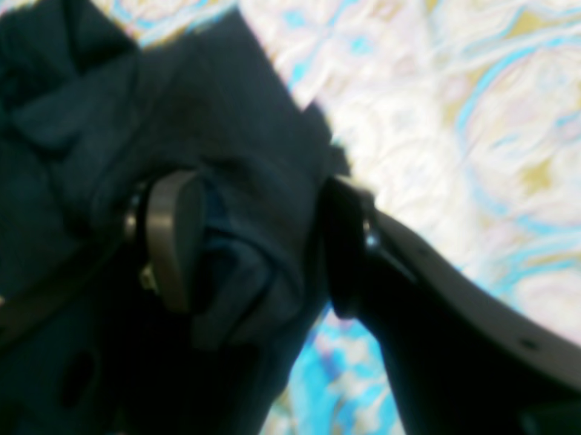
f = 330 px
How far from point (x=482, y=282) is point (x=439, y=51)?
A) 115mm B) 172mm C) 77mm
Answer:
A
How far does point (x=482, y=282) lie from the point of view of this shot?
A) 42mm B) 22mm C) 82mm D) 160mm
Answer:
D
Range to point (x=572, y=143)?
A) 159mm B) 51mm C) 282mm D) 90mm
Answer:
A
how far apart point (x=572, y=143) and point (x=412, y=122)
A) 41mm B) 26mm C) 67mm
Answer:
C
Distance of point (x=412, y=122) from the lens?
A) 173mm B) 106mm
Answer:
A
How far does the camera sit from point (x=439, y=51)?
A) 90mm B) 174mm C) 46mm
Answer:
B
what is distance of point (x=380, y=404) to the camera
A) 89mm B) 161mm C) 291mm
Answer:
B
